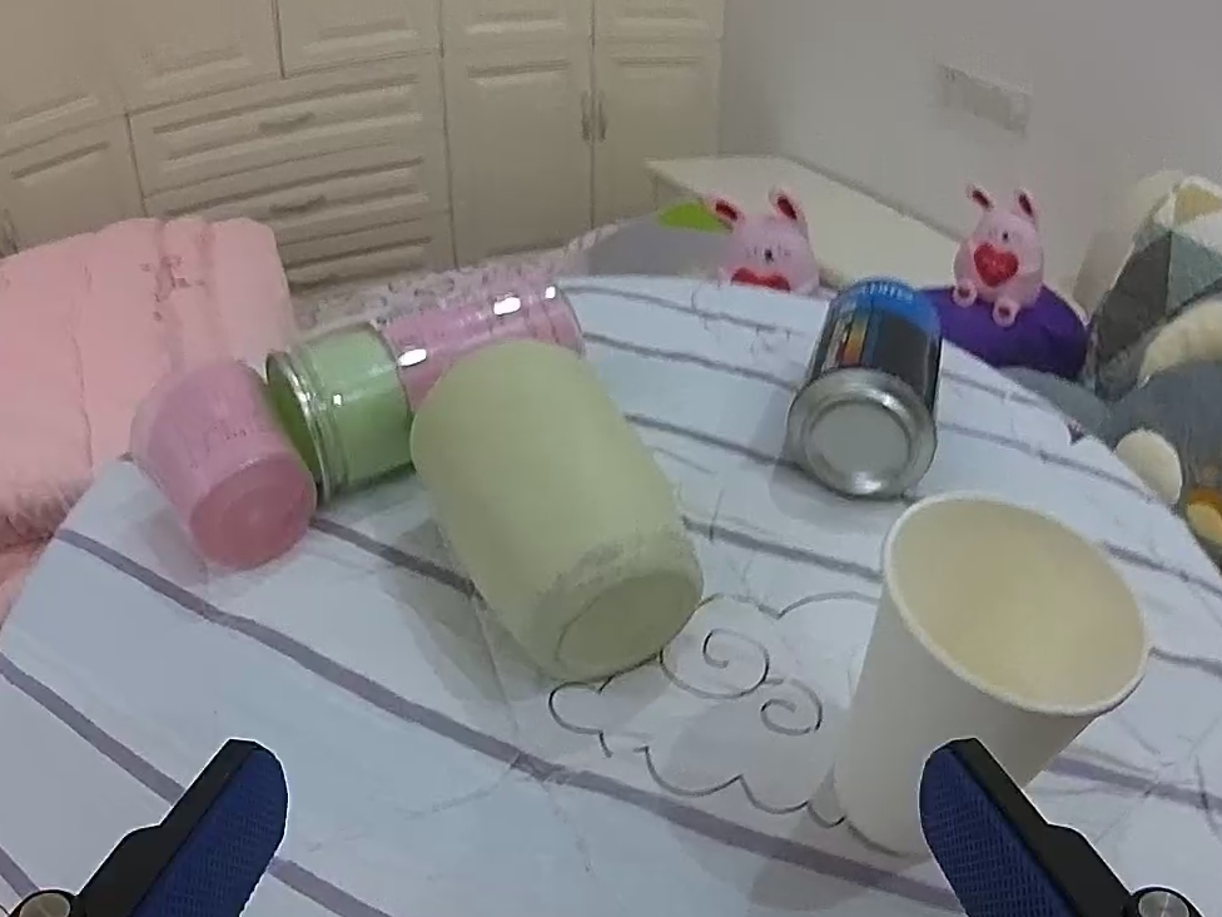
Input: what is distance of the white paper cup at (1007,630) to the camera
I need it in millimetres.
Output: 196
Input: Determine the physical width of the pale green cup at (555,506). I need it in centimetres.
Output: 7.0
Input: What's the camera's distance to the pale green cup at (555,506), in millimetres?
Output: 230
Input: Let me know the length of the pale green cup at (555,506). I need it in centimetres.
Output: 12.0
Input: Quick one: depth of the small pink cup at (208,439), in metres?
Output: 0.265
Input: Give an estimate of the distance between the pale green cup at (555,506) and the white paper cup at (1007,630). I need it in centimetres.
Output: 13.8
